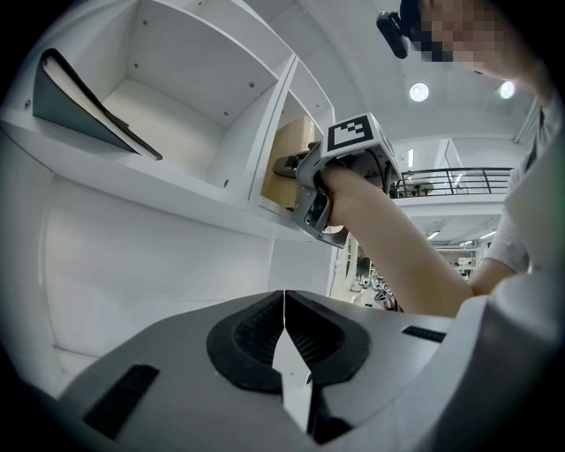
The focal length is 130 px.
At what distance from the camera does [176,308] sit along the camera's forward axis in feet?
0.84

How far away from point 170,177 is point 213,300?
36.8 cm

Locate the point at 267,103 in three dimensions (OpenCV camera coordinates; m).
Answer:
(-0.028, -0.224, 0.194)

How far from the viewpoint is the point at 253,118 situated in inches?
8.43

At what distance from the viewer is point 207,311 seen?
2.60 inches

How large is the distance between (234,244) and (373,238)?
37.3 centimetres

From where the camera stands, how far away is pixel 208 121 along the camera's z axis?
32.3 cm

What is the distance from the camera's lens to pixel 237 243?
1.333 feet

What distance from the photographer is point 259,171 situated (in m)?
0.18

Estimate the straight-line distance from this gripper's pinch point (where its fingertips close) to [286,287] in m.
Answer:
0.36

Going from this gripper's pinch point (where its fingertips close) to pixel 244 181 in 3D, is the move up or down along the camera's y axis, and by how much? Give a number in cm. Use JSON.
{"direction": "up", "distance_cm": 11.0}

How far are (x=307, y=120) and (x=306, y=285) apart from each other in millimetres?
437

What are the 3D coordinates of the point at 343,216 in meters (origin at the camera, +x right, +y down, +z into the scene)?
(0.068, -0.010, 0.141)

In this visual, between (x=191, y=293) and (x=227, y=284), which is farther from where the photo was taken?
(x=227, y=284)

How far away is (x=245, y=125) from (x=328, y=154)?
208 mm

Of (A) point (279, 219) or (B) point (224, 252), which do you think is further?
(B) point (224, 252)

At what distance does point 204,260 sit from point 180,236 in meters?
0.09

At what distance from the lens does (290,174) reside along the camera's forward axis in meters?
0.20

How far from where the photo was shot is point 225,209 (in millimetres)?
172

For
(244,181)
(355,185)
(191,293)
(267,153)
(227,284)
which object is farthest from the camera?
(227,284)

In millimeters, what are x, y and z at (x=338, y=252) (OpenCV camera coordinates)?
(487, 236, 1108)

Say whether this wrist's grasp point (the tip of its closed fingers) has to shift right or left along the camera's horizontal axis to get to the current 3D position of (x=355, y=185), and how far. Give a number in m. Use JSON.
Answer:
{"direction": "right", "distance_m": 0.072}

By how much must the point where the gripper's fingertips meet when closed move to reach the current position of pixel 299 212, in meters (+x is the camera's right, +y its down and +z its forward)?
(0.014, -0.070, 0.062)

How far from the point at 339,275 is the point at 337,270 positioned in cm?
4.7

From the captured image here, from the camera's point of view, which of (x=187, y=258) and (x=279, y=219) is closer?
(x=279, y=219)

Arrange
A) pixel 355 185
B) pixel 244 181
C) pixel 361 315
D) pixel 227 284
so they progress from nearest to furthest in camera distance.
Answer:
pixel 361 315 → pixel 355 185 → pixel 244 181 → pixel 227 284

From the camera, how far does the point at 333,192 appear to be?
156 mm
